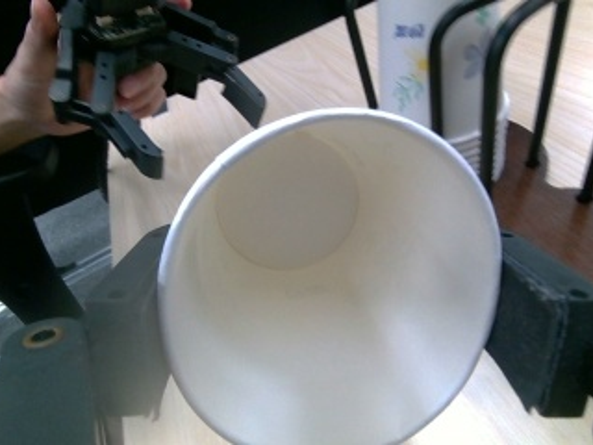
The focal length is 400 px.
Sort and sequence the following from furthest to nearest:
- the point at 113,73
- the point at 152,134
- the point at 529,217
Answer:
the point at 152,134 > the point at 113,73 > the point at 529,217

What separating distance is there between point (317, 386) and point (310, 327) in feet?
0.078

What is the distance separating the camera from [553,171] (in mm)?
252

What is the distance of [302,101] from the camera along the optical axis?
1.314 ft

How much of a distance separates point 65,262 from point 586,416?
1.559 m

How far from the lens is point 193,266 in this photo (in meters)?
0.092

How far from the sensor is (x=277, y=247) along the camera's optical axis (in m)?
0.145

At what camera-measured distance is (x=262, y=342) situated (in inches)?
4.04

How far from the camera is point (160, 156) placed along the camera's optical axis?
0.217 meters

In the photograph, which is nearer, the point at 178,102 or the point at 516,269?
the point at 516,269

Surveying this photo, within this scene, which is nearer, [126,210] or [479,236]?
[479,236]

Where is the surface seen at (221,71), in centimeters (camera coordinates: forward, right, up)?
(27.1, -5.1, 10.2)

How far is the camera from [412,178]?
0.300 feet

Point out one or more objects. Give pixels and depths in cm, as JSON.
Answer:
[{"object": "dark wooden cup rack", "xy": [567, 199], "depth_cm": 22.1}, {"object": "white paper cup", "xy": [330, 279], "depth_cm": 13.8}]

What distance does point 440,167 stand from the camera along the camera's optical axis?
0.079 metres

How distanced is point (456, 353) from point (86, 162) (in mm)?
1502

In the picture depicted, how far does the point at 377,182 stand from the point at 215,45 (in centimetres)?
21.3

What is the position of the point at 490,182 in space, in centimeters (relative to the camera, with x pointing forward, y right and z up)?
(18.2, 8.7, 1.8)
